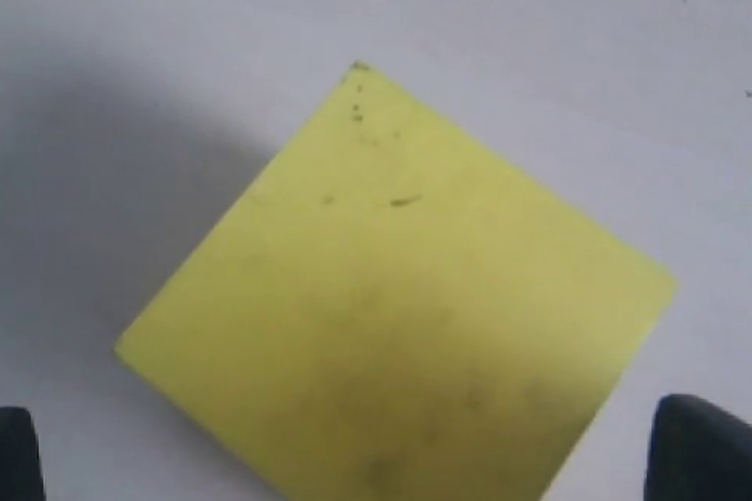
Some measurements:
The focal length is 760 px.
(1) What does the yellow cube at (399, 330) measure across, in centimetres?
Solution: 5.8 cm
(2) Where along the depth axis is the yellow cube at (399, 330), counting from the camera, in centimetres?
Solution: 10.7 cm
